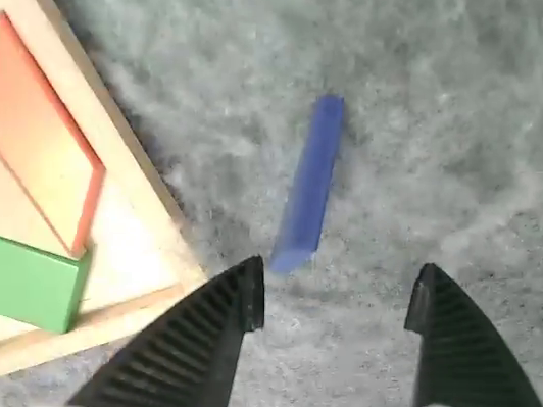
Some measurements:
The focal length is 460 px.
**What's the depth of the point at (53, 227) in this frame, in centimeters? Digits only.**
15.3

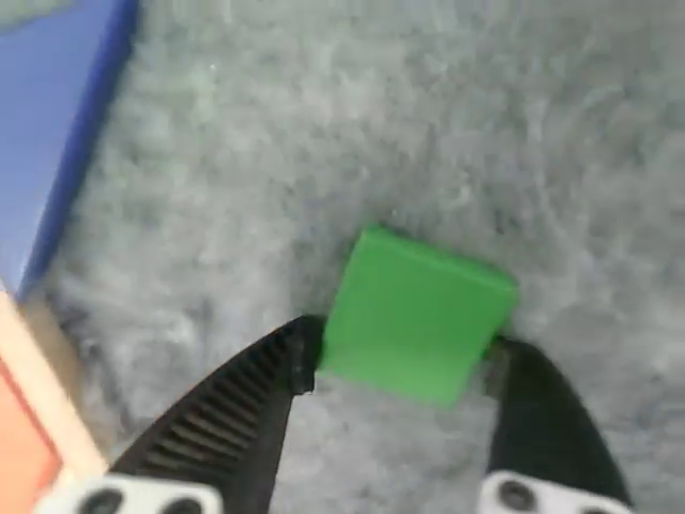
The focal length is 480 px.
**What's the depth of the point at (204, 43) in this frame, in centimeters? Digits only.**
9.3

